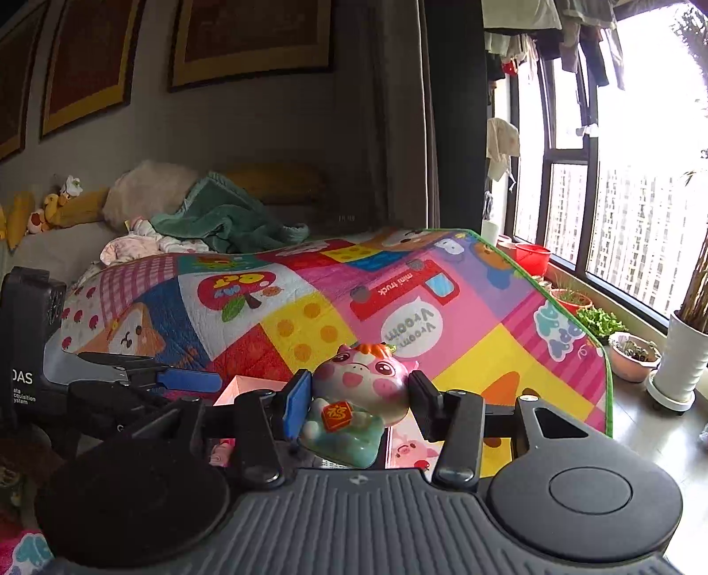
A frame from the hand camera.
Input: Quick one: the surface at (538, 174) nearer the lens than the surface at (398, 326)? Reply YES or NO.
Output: NO
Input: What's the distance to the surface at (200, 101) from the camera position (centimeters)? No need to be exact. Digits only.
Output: 103
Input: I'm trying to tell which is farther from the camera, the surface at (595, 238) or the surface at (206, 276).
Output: surface at (595, 238)
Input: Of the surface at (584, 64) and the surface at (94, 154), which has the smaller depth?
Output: surface at (94, 154)
